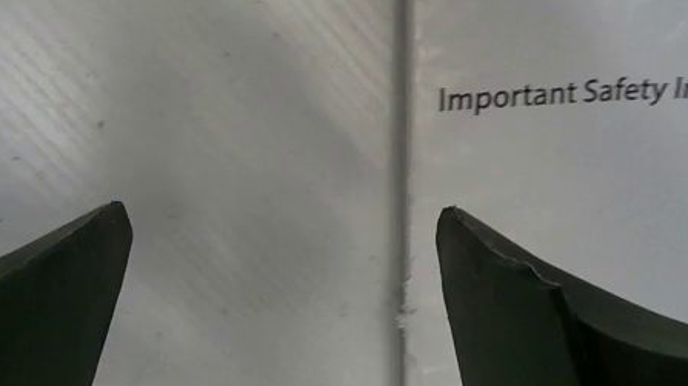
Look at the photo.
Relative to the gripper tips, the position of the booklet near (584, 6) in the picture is higher.
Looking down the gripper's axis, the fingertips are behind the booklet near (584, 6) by 0.071 m.
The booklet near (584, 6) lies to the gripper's right.
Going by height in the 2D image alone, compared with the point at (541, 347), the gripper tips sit higher.
